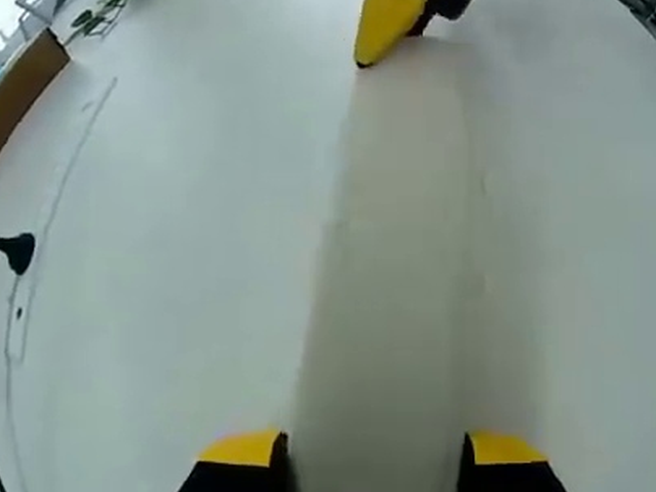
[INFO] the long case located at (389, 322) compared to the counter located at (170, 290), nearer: The long case
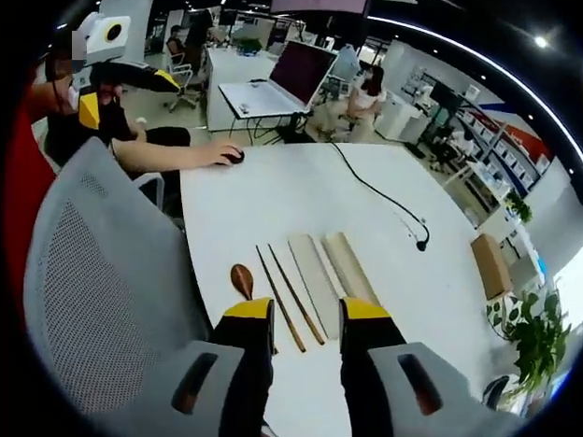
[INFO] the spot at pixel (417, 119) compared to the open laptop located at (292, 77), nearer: The open laptop located at (292, 77)
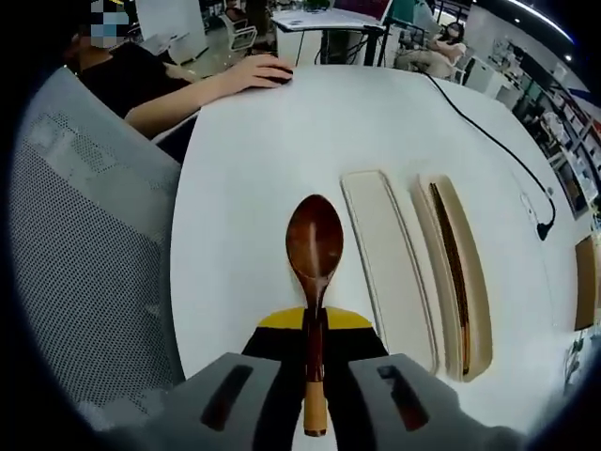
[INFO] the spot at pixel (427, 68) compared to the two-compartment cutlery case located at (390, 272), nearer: The two-compartment cutlery case located at (390, 272)
